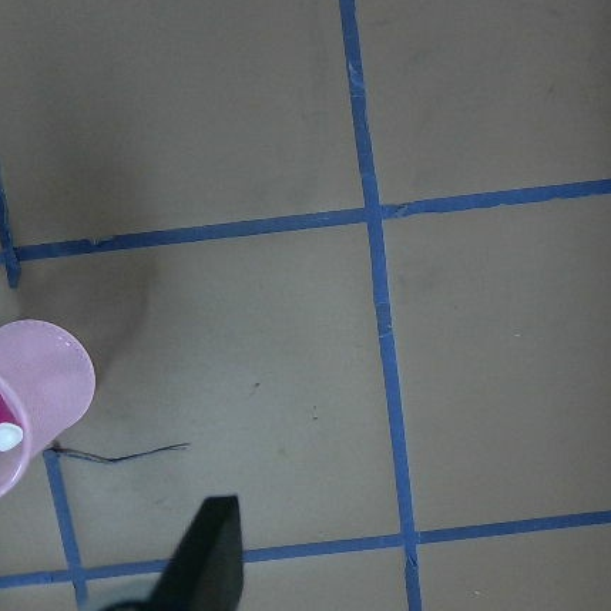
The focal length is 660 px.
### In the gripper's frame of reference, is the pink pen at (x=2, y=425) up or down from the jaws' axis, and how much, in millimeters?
down: 45 mm

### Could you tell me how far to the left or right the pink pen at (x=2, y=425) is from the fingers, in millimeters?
left: 216 mm

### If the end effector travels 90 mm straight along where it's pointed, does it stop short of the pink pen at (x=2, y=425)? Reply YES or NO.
YES

